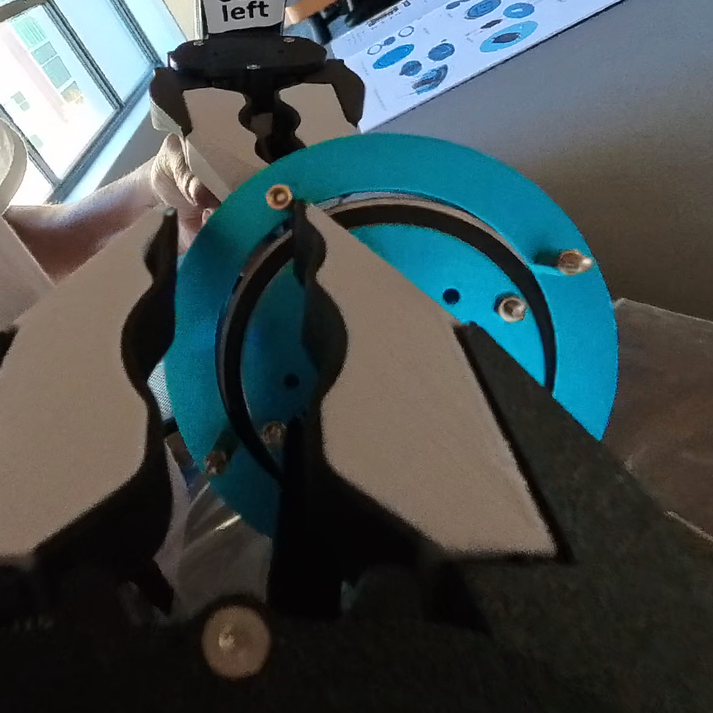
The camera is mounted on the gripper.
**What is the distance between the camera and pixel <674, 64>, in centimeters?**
31.8

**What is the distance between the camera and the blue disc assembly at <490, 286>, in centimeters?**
15.0

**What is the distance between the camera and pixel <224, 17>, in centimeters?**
25.7

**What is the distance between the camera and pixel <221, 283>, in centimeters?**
14.5

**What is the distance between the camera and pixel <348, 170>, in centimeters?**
14.3

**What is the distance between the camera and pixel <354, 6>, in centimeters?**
129.7

